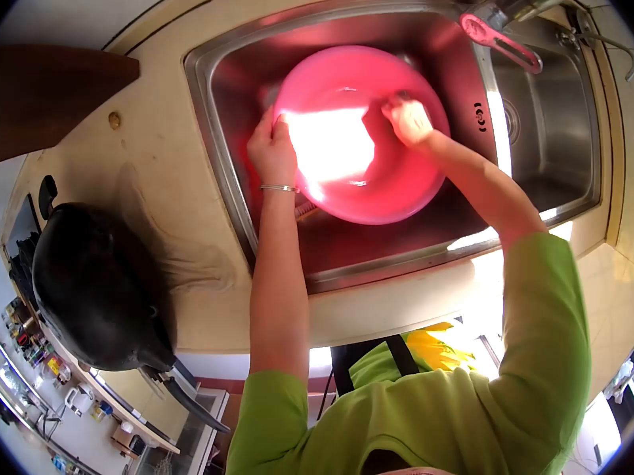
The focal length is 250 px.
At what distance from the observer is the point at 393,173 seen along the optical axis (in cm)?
41.5

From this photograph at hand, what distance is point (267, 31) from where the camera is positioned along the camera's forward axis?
22.1cm

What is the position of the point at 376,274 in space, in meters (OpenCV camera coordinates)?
(0.082, 0.052, 0.328)

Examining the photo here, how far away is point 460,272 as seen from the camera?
0.298 metres

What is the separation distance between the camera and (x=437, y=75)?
31.4 centimetres

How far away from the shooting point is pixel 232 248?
303 mm

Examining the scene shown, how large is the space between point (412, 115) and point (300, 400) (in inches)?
16.74

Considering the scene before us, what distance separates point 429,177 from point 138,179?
478 millimetres

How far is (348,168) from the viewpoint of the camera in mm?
425

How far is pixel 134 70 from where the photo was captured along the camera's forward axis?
7.85 inches

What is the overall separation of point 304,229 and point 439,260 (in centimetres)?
25.4

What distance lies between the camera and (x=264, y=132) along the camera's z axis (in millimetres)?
293

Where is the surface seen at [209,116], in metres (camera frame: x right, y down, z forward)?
(-0.139, -0.156, 0.266)

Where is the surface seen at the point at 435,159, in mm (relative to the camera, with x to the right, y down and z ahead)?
(180, -117, 326)

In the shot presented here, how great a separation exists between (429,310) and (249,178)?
1.079 feet

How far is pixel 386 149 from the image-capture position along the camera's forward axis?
0.422m

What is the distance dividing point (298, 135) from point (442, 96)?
0.886 feet
